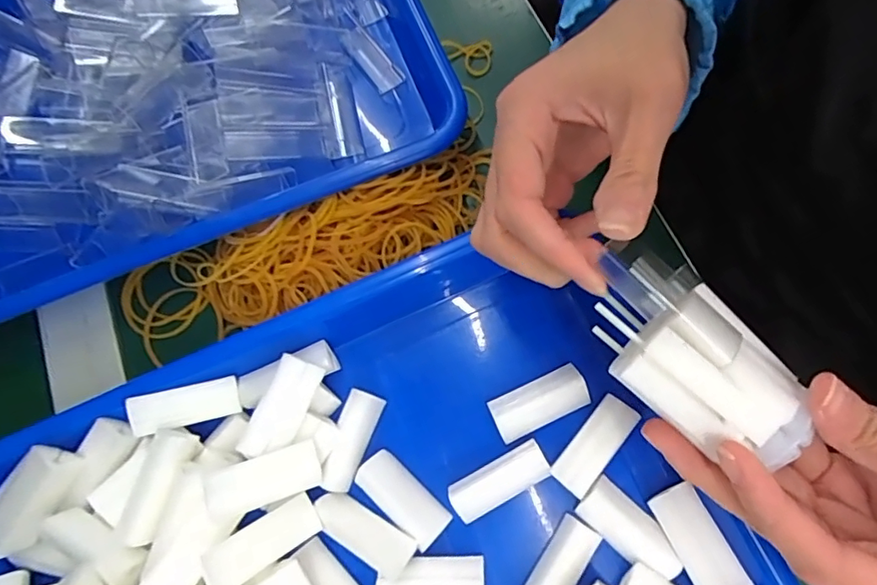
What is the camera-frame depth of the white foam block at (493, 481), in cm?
23.7
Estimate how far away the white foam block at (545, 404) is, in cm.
24.8
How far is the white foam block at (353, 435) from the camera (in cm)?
24.9
